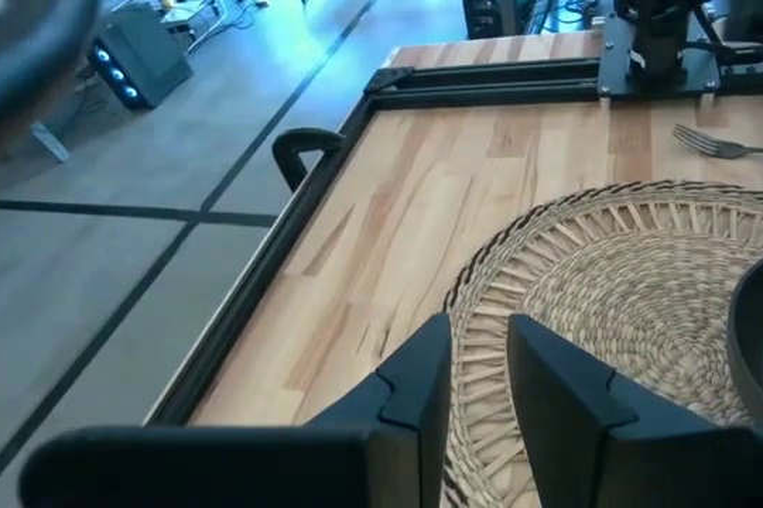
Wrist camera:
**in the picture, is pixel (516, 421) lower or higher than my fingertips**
lower

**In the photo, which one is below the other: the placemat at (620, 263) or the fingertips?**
the fingertips

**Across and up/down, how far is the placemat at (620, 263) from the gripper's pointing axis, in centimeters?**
14.2 to the right / 8.0 down

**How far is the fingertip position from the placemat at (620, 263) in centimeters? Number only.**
31.3

